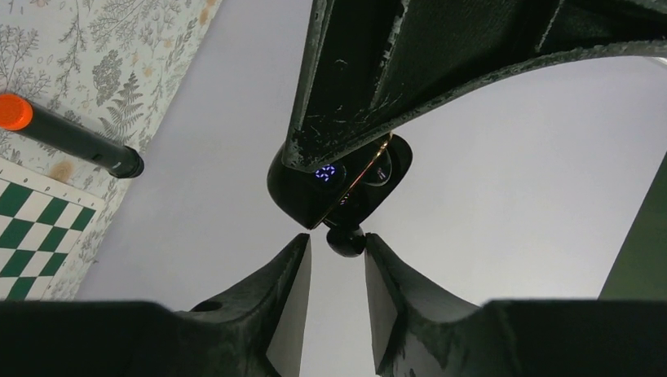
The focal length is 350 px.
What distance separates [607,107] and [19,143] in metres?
0.95

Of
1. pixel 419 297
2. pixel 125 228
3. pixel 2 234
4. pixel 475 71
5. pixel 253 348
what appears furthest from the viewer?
pixel 125 228

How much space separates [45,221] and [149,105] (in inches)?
9.01

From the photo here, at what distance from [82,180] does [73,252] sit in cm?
13.6

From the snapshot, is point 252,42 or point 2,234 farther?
point 252,42

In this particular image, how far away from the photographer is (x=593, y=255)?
68.6 cm

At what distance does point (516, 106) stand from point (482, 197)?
19.4 cm

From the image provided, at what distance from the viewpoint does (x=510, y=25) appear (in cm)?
9.6

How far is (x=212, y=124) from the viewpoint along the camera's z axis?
0.66m

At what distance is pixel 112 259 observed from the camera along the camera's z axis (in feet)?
2.08

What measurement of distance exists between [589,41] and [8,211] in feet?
1.76

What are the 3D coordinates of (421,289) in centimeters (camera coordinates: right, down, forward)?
(2.1, 2.4, 8.3)

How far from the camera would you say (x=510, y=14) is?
9.5 centimetres

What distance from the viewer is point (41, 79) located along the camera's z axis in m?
0.37

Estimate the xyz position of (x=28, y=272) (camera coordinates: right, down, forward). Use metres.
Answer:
(-0.413, 0.114, 0.476)

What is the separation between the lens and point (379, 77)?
0.361 ft

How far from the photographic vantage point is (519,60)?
0.10m

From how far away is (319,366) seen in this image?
647mm

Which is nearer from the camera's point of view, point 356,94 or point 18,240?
point 356,94

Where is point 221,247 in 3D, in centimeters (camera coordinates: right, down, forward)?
(-20.6, 10.8, 64.8)

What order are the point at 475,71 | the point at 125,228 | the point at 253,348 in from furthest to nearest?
the point at 125,228, the point at 475,71, the point at 253,348

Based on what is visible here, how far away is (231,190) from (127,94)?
0.23m

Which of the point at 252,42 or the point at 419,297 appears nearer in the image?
the point at 419,297
